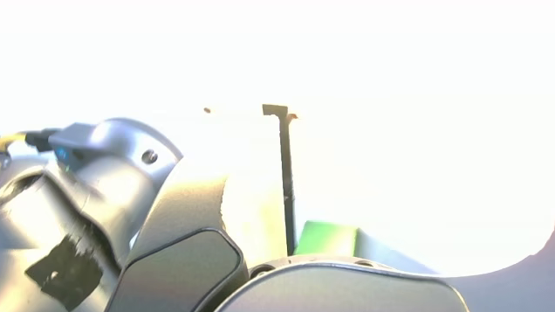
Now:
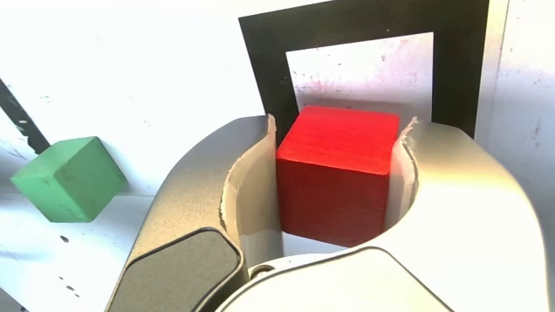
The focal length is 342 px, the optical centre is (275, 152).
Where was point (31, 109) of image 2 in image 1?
[301, 195]
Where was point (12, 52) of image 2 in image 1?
[325, 156]
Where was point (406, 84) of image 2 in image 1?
out of view
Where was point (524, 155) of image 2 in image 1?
out of view
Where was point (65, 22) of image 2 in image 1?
[404, 153]
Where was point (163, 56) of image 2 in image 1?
[480, 196]
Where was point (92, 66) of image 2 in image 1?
[401, 185]
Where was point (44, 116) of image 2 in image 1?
[309, 202]
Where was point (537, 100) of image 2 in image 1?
out of view
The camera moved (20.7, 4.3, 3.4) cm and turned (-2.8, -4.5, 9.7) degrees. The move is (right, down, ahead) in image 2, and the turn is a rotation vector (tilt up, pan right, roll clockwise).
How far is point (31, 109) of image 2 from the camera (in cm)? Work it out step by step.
Same point in image 1: (301, 195)
Lens distortion: small
Corrected for the turn = (301, 195) rotated by (2.8, 4.5, -9.7) degrees = (333, 171)
Shift in x = 333 − 31 = 302 px
Pixels from centre = 333 − 275 = 58 px
Depth = (focal length × move right − pixels from centre × move ahead) ÷ shift = (342 × 20.7 − 58 × 3.4) ÷ 302 = (7079.4 − 197.2) ÷ 302 = 6882.2 ÷ 302 = 22.8 cm
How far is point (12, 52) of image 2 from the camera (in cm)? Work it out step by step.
Same point in image 1: (325, 156)
Lens distortion: small
Corrected for the turn = (325, 156) rotated by (2.8, 4.5, -9.7) degrees = (351, 128)
Shift in x = 351 − 12 = 339 px
Pixels from centre = 351 − 275 = 76 px
Depth = (focal length × move right − pixels from centre × move ahead) ÷ shift = (342 × 20.7 − 76 × 3.4) ÷ 339 = (7079.4 − 258.4) ÷ 339 = 6821 ÷ 339 = 20.1 cm
